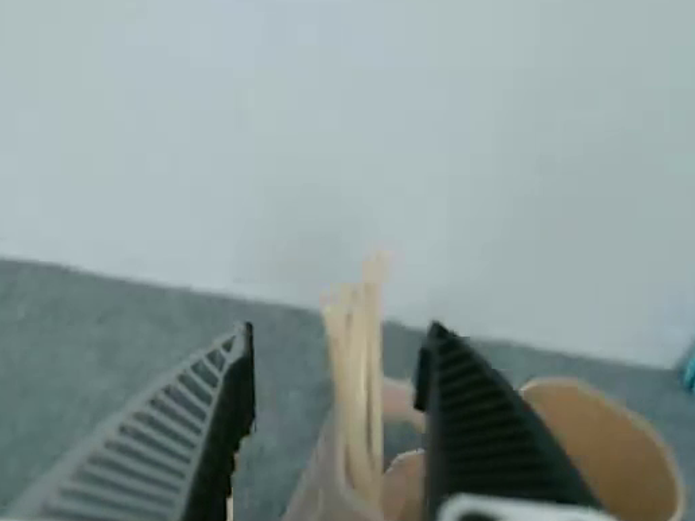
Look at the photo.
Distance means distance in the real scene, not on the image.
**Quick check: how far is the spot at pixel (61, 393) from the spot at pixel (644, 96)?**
44.4 cm.

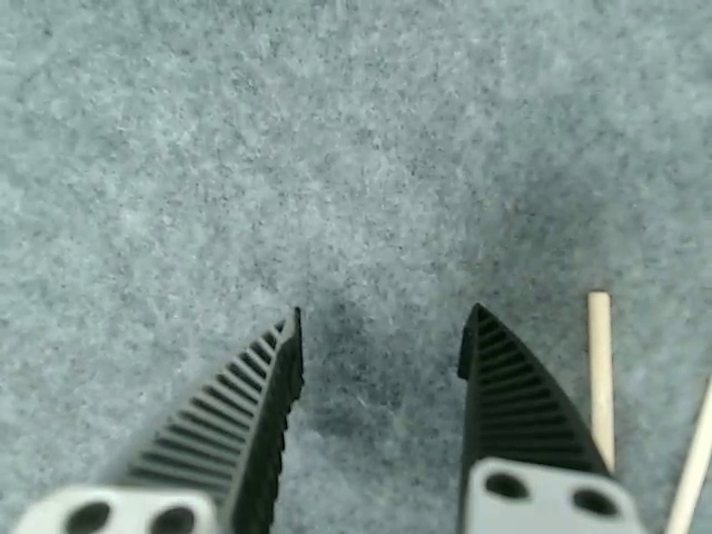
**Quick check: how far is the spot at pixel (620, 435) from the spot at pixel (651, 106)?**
10.2 cm.

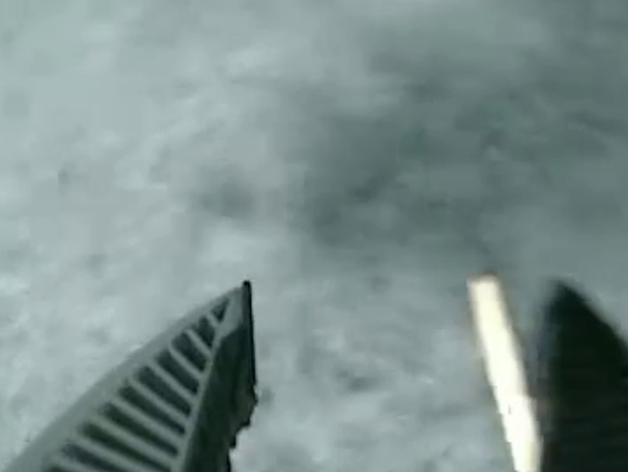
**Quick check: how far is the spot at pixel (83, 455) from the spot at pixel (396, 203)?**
7.0 cm.

